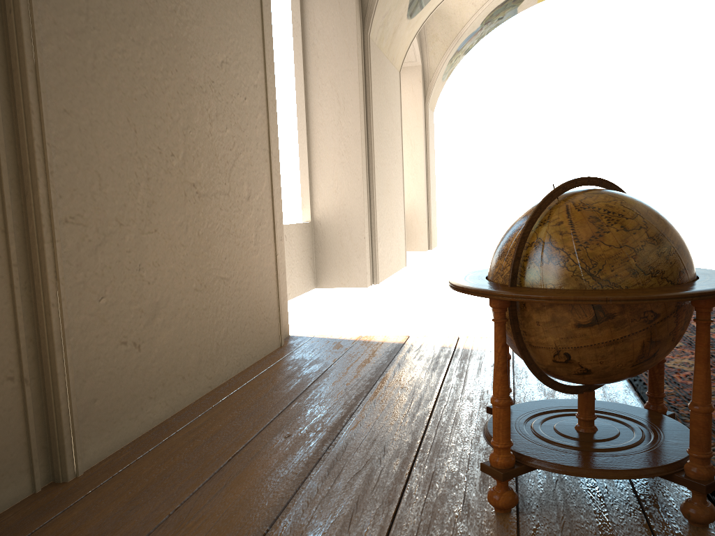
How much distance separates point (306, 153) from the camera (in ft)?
33.7

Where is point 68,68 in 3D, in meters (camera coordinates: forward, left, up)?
(3.24, 1.51, 1.11)

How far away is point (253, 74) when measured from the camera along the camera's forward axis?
5.60 m

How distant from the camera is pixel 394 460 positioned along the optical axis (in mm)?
3299

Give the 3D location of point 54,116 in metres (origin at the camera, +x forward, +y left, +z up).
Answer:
(3.14, 1.54, 0.83)

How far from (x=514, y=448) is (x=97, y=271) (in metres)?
2.39

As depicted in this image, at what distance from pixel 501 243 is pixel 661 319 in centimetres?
75

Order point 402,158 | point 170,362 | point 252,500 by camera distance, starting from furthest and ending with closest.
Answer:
1. point 402,158
2. point 170,362
3. point 252,500

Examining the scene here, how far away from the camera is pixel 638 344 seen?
2.52 metres

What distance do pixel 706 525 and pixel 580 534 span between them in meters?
0.52

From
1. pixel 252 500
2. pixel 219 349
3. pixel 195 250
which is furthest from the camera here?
pixel 219 349

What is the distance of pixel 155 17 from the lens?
4.05m

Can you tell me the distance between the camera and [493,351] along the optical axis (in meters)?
5.63

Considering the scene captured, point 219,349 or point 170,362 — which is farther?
point 219,349

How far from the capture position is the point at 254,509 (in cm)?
282

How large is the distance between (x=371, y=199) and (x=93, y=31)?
7366 mm

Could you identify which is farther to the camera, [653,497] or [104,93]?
[104,93]

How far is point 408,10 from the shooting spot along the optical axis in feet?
39.3

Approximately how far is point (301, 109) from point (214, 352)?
20.9 ft

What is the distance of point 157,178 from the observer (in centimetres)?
405

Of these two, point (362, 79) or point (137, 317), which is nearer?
point (137, 317)

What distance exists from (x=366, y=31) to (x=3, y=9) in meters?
8.09

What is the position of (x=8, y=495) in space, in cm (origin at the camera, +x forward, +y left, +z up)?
(293, 165, -102)
